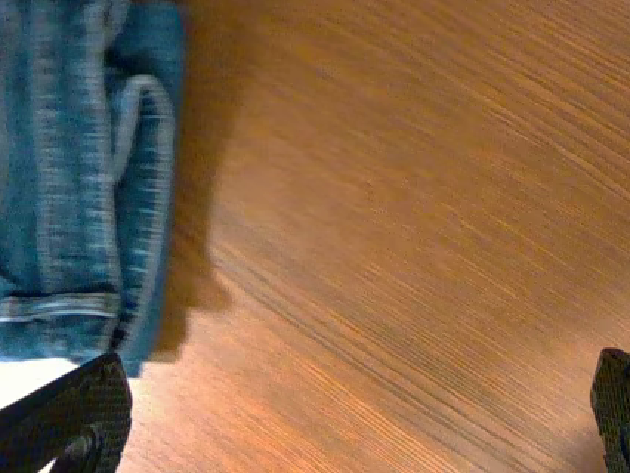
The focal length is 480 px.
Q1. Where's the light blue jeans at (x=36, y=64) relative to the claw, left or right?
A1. The light blue jeans at (x=36, y=64) lies to the gripper's left.

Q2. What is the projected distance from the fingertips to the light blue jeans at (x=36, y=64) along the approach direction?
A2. The remaining forward travel before the fingers are even with the light blue jeans at (x=36, y=64) is 7.5 in.

